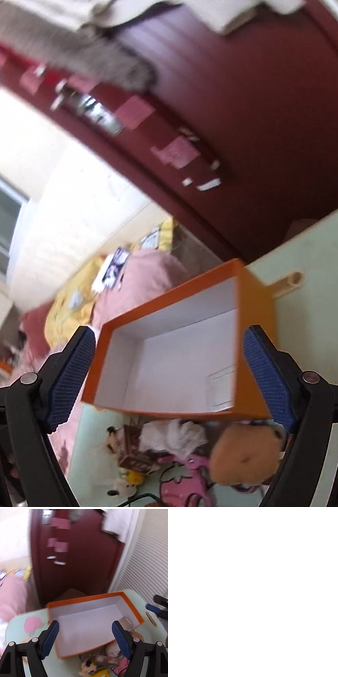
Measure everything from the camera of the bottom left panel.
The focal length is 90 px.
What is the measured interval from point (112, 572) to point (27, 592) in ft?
2.614

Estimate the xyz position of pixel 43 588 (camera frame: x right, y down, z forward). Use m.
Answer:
(-0.382, -0.044, 0.767)

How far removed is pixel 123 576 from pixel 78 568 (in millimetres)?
467

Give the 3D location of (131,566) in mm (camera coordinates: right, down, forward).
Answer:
(447, -255, 719)

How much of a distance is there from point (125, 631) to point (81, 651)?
0.462ft

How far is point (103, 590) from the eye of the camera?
1060mm

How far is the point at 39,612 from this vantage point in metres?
0.234

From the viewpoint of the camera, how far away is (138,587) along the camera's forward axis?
67.5cm

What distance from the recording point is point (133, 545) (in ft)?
2.095

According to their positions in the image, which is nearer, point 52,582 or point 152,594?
point 152,594

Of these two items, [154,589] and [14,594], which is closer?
[14,594]

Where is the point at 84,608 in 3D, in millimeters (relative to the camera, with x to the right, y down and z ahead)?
(1, 46, 253)

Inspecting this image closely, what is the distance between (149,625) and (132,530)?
2.626 ft

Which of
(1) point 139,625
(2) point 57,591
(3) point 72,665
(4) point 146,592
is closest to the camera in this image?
(3) point 72,665

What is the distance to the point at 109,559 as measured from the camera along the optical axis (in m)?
0.780

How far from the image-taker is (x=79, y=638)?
200 millimetres

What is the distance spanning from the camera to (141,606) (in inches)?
13.05

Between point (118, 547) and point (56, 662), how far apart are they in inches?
35.53

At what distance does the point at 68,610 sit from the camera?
0.752ft

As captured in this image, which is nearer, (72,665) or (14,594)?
(72,665)

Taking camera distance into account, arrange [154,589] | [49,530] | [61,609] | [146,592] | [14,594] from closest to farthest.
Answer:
[61,609]
[14,594]
[49,530]
[154,589]
[146,592]

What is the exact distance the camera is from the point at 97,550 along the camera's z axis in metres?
0.680

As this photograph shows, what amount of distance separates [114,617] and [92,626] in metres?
0.083
